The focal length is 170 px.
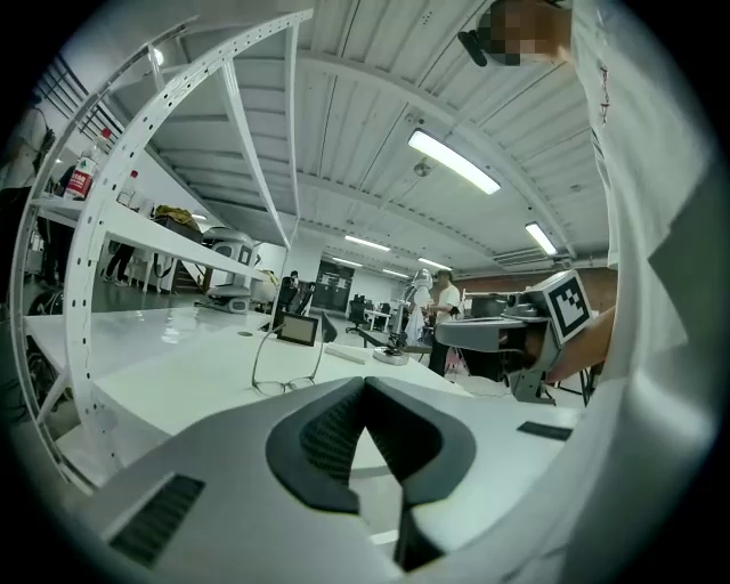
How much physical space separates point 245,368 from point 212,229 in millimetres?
1136

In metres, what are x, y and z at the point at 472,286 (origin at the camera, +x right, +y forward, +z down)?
(3.311, 4.726, -0.087)

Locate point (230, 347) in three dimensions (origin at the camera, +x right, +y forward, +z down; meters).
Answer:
(-0.381, 0.410, 0.166)

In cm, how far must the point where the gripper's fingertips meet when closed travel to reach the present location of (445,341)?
11.3

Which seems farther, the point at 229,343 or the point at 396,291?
the point at 396,291

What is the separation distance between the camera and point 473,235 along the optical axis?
3.37 meters

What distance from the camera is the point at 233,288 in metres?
1.34

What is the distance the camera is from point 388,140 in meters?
1.69

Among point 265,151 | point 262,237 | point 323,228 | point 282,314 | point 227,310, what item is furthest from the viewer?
point 323,228

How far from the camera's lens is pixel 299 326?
633 millimetres

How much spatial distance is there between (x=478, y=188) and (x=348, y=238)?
295.0cm

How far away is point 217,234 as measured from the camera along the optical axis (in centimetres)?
91.9

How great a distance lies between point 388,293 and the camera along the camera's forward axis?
4.91 m

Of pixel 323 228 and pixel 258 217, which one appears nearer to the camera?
pixel 258 217

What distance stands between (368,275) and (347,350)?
4324 mm

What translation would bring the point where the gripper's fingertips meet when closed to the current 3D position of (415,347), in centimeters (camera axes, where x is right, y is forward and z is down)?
(44.7, 132.2, 45.2)

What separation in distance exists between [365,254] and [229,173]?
13.546 ft

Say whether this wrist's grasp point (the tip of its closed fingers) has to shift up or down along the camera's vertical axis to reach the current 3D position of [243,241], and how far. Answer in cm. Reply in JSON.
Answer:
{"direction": "up", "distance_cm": 38.8}

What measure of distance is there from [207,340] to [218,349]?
2.88 inches

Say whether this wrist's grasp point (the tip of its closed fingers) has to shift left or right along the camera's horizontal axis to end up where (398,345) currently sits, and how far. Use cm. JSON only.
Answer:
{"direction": "right", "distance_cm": 13.3}

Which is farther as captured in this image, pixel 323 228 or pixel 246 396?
pixel 323 228

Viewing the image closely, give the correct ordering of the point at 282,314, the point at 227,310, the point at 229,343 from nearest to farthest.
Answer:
1. the point at 229,343
2. the point at 282,314
3. the point at 227,310

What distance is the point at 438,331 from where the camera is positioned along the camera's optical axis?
0.19 m

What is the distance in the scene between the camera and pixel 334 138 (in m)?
1.76

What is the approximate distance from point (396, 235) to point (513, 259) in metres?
3.12

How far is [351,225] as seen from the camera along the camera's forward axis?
166.47 inches

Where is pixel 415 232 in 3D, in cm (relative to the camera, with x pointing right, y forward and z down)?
(123.3, 387.9, -137.0)
